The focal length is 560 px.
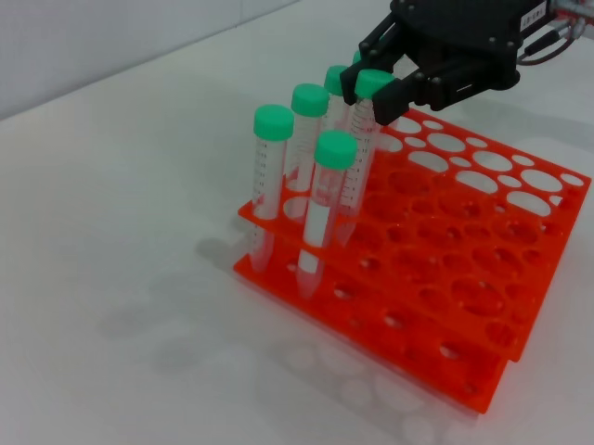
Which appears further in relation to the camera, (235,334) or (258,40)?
(258,40)

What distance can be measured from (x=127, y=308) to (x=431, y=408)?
17.9 centimetres

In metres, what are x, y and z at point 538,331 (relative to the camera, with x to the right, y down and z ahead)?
(0.157, 0.068, 0.363)

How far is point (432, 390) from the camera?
315mm

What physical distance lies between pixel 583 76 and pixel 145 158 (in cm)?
56.0

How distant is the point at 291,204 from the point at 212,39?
0.362 meters

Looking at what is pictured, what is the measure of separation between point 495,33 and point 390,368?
18.9 cm

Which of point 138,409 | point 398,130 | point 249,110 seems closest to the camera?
point 138,409

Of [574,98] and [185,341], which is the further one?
[574,98]

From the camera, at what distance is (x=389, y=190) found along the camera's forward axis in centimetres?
36.3

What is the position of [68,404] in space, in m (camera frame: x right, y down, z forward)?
(-0.109, 0.088, 0.280)

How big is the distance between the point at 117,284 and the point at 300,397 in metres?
0.130

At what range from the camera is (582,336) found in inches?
14.35

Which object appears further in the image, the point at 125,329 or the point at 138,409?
the point at 125,329

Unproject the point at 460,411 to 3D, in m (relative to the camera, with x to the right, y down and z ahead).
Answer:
(0.092, 0.101, 0.308)

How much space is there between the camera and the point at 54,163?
424 millimetres

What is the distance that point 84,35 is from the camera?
49.7 centimetres

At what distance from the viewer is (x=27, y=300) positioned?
0.324 meters

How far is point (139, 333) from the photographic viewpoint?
1.041ft

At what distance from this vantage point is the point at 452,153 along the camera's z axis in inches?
16.23

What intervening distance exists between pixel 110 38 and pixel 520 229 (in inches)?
15.35

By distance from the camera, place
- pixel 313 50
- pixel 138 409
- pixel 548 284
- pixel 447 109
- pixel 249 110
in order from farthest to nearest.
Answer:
pixel 313 50
pixel 447 109
pixel 249 110
pixel 548 284
pixel 138 409

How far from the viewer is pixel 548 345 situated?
35.5 cm
